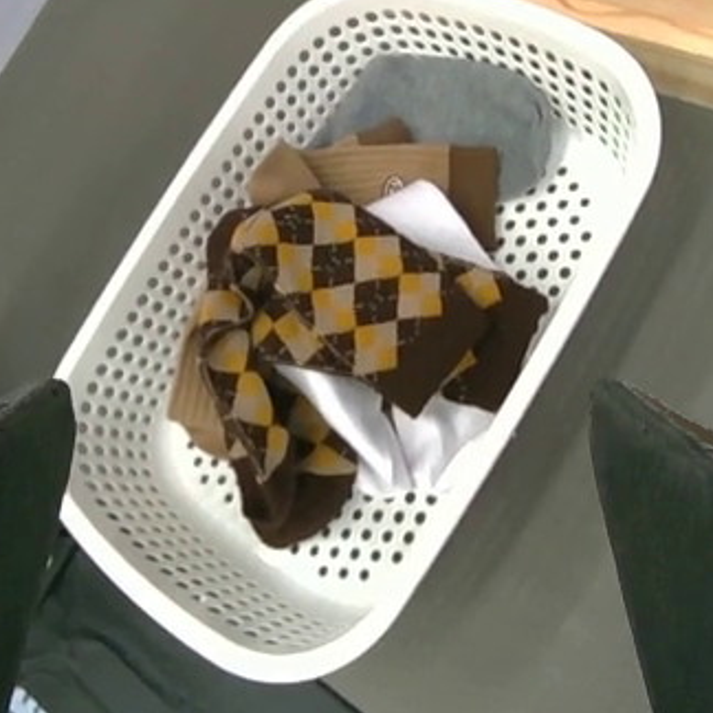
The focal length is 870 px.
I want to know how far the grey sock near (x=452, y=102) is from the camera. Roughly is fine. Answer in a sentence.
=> I'd say 524 mm.
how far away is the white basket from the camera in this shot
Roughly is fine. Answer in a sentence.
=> The depth is 437 mm.
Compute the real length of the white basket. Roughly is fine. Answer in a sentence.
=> It's about 360 mm long.
